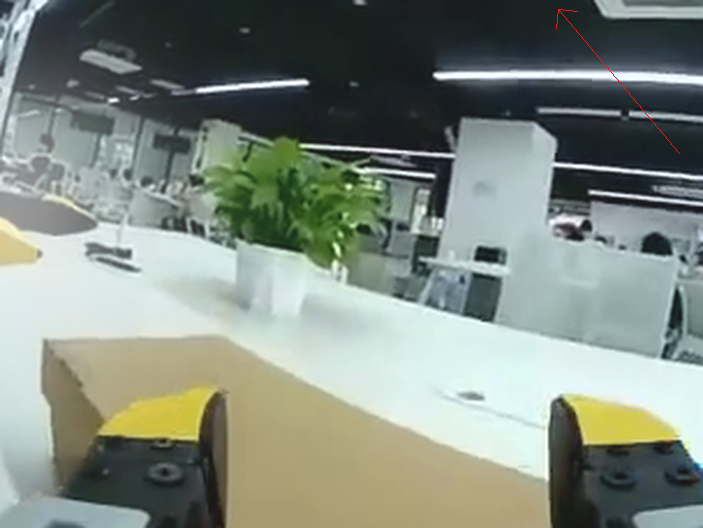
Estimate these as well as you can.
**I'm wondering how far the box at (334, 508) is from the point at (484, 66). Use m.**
4.44 metres

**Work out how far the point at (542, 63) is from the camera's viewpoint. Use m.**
3.71 metres

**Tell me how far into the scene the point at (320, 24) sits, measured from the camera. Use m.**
3.84 metres

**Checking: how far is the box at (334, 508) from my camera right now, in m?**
0.18 metres

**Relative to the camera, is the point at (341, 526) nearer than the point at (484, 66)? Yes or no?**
yes

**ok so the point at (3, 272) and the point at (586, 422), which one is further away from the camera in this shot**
the point at (3, 272)

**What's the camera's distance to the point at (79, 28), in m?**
4.47 metres

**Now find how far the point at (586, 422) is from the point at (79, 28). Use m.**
6.02 metres

